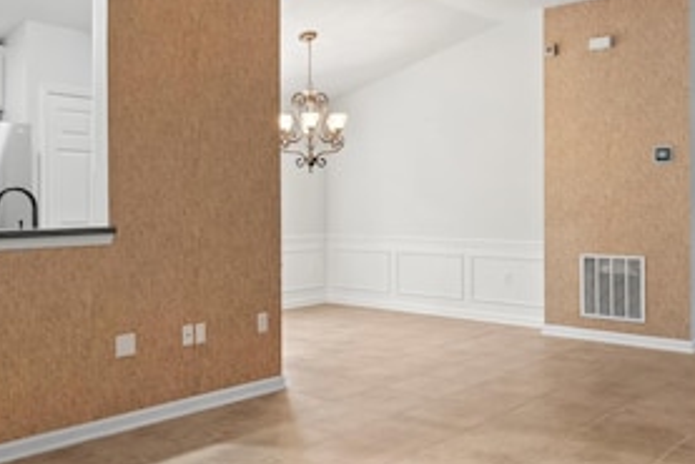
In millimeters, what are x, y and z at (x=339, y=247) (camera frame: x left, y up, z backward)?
(101, -173, -9025)

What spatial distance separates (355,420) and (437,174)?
170 inches

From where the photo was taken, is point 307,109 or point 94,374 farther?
point 307,109

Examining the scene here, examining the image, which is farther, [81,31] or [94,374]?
[81,31]

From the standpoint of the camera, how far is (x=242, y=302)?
4.46 meters

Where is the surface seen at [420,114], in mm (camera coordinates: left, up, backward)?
(-779, 1285, -8107)

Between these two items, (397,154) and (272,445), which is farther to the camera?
(397,154)

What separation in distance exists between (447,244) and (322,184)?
6.32 feet

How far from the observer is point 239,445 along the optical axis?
3.65 metres

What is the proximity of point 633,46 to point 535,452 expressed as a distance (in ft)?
12.8

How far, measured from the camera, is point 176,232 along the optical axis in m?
4.10

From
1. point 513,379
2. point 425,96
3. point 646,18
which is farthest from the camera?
point 425,96

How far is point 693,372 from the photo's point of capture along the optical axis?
17.4 ft

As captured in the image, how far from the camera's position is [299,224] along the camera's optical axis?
885 centimetres

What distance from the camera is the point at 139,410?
13.0 feet

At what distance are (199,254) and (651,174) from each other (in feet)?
12.5

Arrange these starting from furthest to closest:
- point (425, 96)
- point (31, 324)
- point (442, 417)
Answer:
point (425, 96)
point (442, 417)
point (31, 324)

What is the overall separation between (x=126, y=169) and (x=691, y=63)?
14.6 feet

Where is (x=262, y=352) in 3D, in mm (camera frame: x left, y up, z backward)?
(529, -735, -4597)

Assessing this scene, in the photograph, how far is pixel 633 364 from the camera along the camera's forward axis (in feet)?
18.1

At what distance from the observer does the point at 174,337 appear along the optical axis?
411 centimetres

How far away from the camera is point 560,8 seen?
658 centimetres

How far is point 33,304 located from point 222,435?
1.13 m
